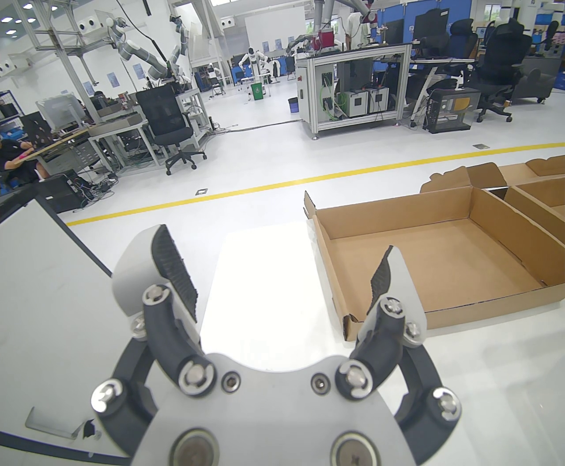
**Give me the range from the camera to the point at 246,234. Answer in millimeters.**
496 millimeters.

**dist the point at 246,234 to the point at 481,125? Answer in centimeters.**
368.1 centimeters.

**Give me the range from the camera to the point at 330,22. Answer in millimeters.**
2459 millimeters.

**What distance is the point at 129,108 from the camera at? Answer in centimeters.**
320.4 centimeters.

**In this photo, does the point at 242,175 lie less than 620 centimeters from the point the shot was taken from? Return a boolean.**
True

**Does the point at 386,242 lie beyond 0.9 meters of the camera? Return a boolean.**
False

